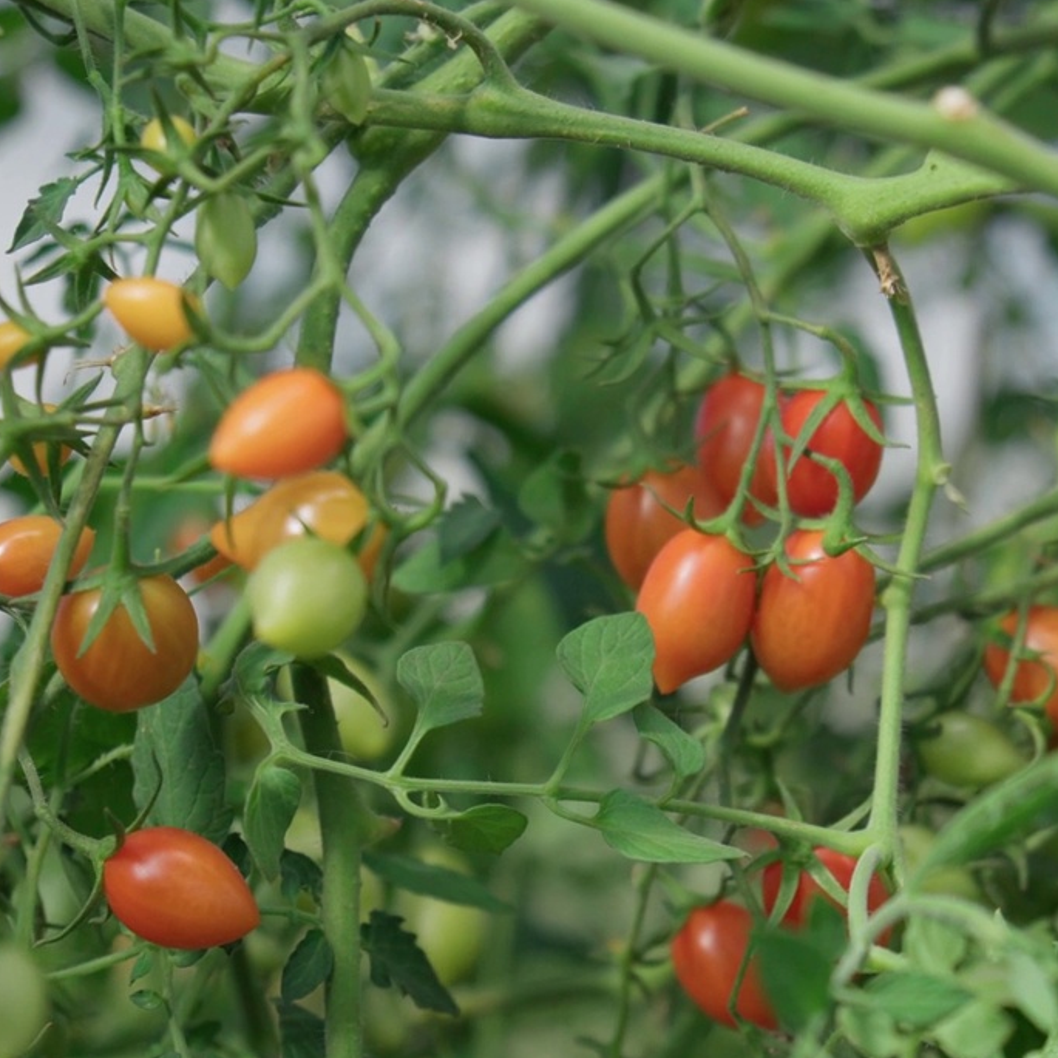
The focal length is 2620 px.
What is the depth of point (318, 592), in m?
0.49
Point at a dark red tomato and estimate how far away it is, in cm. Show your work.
Pixel: (813, 613)
Endpoints: (785, 691), (825, 536)
Apparent size = √((825 − 785)² + (691 − 536)²) = 160 px
Actual size ≈ 3.8 cm
Depth = focal length × actual size ÷ apparent size = 2620 × 3.8 ÷ 160 = 62.2 cm
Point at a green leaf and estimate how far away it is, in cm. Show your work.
Pixel: (654, 833)
Endpoints: (595, 811), (740, 857)
Apparent size = √((740 − 595)² + (857 − 811)²) = 152 px
Actual size ≈ 3.3 cm
Depth = focal length × actual size ÷ apparent size = 2620 × 3.3 ÷ 152 = 56.9 cm
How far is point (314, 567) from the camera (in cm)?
49.2
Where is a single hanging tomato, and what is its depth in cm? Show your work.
Pixel: (697, 606)
Endpoints: (672, 691), (714, 535)
Apparent size = √((714 − 672)² + (691 − 535)²) = 162 px
Actual size ≈ 3.9 cm
Depth = focal length × actual size ÷ apparent size = 2620 × 3.9 ÷ 162 = 63.1 cm
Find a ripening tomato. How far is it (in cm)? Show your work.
Pixel: (301, 521)
Endpoints: (210, 529), (373, 508)
Apparent size = √((373 − 210)² + (529 − 508)²) = 164 px
Actual size ≈ 3.2 cm
Depth = focal length × actual size ÷ apparent size = 2620 × 3.2 ÷ 164 = 51.1 cm
